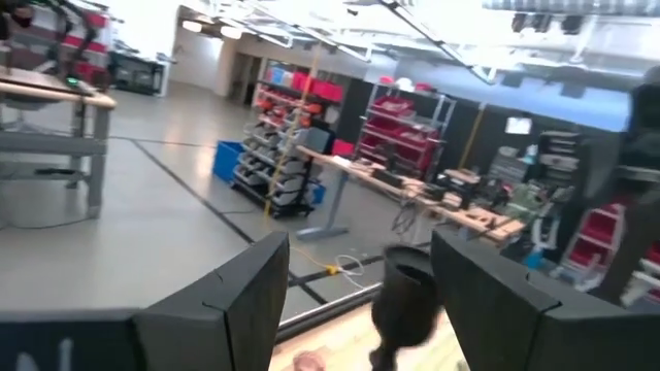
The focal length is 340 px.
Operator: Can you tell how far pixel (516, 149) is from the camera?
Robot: 481.2 cm, roughly.
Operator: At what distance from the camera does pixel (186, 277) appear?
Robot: Somewhere near 206.1 cm.
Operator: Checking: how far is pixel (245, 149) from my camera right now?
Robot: Maybe 379.2 cm.
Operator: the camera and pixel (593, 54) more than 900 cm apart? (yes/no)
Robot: no
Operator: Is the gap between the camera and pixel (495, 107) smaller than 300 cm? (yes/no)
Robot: no
